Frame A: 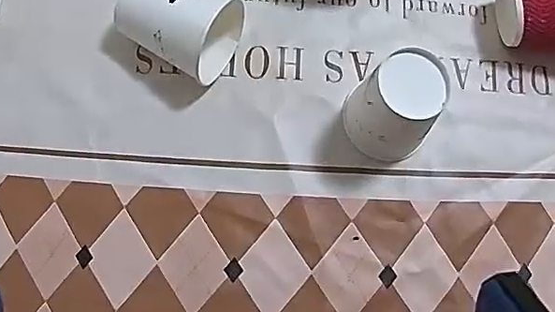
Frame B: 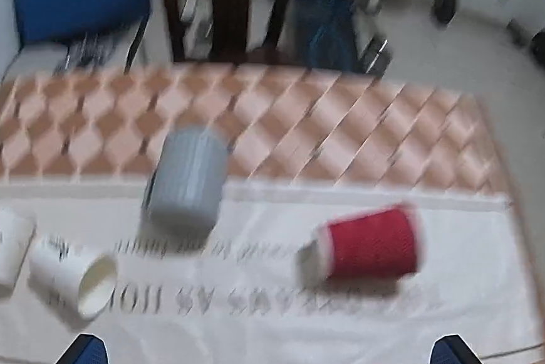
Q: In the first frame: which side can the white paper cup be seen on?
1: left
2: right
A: 2
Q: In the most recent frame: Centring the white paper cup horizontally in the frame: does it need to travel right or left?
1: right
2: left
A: 1
